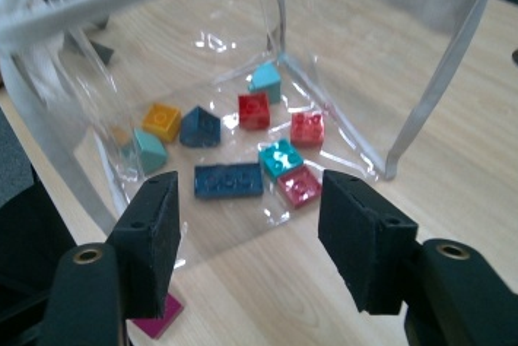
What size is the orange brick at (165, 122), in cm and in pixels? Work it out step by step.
Physical size: about 3.6 cm
Opposite edges: (147, 113), (178, 128)
Size in pixels = sqrt((178 - 147)^2 + (128 - 113)^2) = 34 px
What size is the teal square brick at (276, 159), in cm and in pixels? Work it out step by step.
Physical size: about 3.3 cm
Opposite edges: (265, 166), (295, 149)
Size in pixels = sqrt((295 - 265)^2 + (166 - 149)^2) = 34 px
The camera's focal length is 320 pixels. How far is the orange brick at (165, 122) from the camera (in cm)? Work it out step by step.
Distance from the camera = focal length * physical size / size in pixels = 320 * 3.6 / 34 = 33.9 cm
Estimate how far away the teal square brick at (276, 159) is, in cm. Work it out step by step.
Distance from the camera = focal length * physical size / size in pixels = 320 * 3.3 / 34 = 31.1 cm
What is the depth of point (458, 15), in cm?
17.0
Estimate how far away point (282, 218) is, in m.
0.285
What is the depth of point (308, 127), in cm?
31.2
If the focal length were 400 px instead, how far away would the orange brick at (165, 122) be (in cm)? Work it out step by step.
Distance from the camera = focal length * physical size / size in pixels = 400 * 3.6 / 34 = 42.4 cm
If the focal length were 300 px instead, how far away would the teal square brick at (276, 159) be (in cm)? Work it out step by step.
Distance from the camera = focal length * physical size / size in pixels = 300 * 3.3 / 34 = 29.1 cm
